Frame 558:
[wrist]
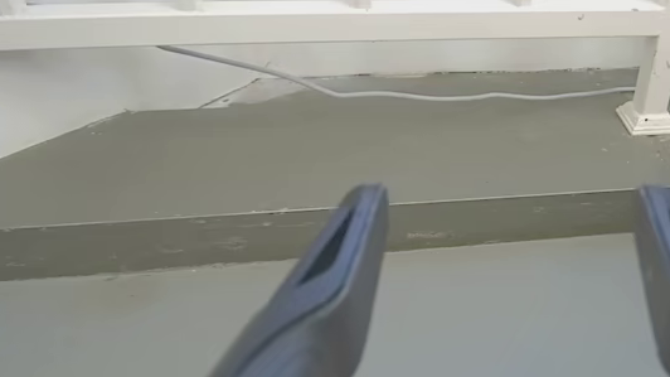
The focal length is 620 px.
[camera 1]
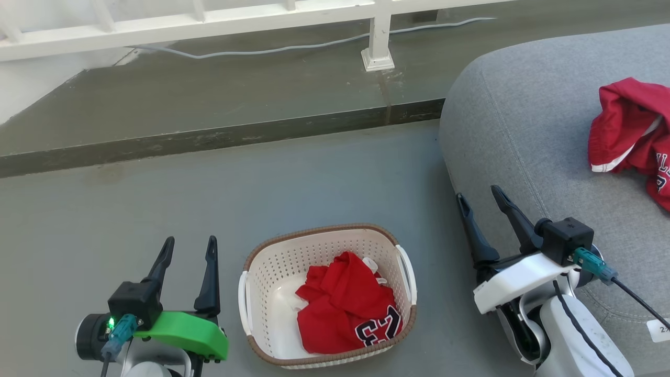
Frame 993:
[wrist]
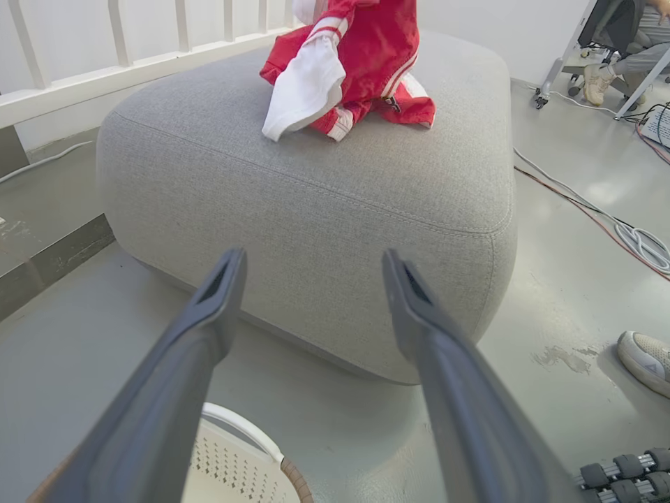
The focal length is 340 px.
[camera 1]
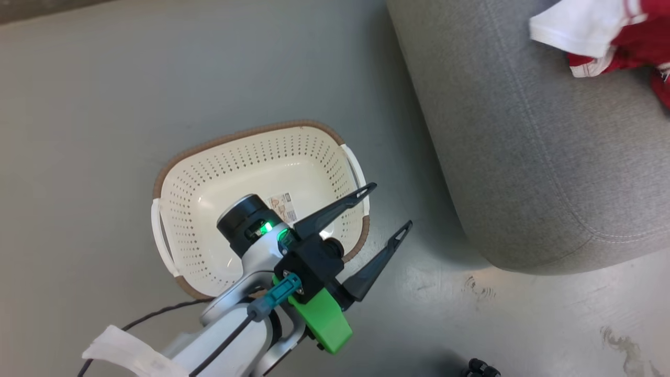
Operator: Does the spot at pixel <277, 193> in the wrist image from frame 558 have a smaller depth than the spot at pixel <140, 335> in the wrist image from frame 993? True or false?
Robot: False.
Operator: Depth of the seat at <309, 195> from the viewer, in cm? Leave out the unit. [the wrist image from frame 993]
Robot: 33.9
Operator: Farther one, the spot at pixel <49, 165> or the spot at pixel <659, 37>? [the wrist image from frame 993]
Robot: spot at pixel <659, 37>
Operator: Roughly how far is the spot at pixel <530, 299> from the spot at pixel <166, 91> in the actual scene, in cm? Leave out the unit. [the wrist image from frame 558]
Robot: 58.4
